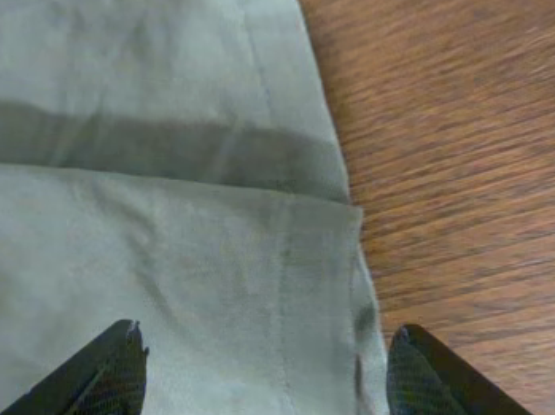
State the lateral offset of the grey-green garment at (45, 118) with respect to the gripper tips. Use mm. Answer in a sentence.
It comes to 79 millimetres to the left.
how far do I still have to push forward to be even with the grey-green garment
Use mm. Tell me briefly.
Approx. 100 millimetres.
